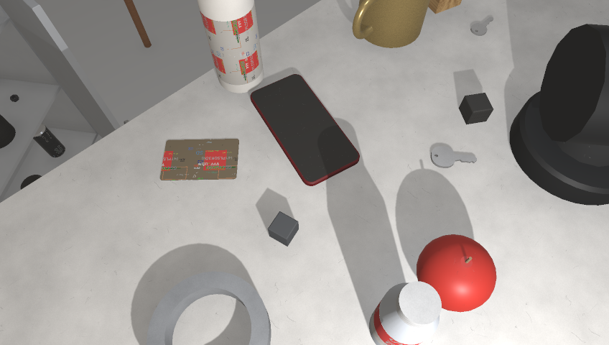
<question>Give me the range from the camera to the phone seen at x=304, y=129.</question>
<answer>49.3 centimeters</answer>
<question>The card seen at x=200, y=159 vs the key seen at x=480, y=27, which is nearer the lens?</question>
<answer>The card</answer>
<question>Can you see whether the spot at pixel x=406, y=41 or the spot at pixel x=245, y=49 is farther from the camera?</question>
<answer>The spot at pixel x=406, y=41</answer>
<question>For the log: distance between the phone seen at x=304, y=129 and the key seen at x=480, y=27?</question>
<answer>29.9 centimeters</answer>
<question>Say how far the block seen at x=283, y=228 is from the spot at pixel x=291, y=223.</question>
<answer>1.0 centimeters</answer>
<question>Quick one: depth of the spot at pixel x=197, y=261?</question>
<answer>42.5 centimeters</answer>
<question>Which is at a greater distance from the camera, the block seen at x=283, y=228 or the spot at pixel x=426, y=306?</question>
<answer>The block seen at x=283, y=228</answer>
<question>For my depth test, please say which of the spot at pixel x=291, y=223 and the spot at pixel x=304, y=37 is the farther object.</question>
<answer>The spot at pixel x=304, y=37</answer>
